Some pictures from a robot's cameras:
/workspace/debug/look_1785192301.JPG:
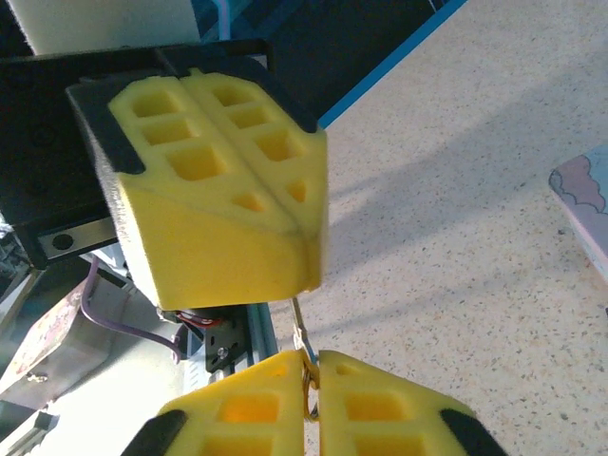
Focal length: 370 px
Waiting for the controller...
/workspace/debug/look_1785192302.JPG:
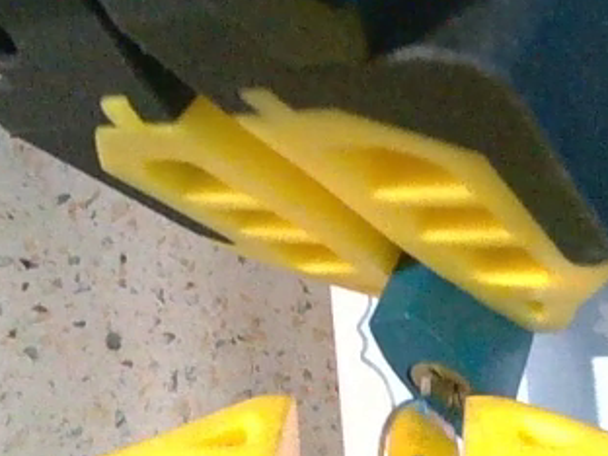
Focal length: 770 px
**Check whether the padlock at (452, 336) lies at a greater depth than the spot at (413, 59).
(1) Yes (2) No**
1

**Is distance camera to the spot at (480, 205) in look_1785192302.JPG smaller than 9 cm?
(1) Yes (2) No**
1

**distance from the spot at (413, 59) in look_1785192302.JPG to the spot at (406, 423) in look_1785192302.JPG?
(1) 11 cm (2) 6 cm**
2

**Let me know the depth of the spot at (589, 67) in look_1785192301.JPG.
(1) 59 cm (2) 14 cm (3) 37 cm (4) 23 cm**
3

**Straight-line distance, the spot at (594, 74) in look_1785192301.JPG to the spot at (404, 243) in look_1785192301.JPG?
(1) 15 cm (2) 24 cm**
2

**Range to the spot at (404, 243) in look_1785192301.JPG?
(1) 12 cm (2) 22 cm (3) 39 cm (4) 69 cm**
3

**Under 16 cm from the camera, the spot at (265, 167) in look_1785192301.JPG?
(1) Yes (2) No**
1

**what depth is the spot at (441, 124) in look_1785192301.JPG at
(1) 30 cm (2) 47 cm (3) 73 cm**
2

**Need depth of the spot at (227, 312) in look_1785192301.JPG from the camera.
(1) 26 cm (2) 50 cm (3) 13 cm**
2

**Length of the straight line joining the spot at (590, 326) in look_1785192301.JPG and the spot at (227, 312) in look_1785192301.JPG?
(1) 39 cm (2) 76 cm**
1

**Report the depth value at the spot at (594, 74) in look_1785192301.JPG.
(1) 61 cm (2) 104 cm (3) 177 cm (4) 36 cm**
4

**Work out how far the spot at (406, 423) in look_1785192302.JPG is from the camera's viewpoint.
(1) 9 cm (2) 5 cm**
1

